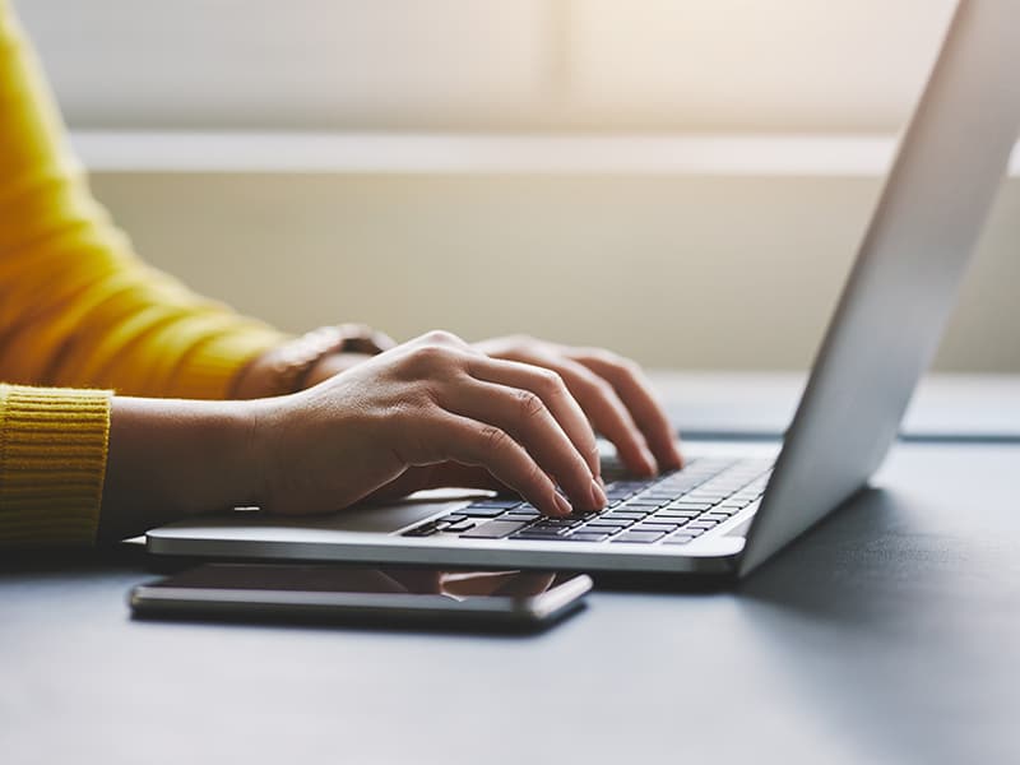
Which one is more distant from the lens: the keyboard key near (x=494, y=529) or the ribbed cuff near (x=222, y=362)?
The ribbed cuff is further away.

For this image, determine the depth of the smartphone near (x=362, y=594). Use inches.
23.4in.

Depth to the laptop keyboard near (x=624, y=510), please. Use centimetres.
71.3cm or so.

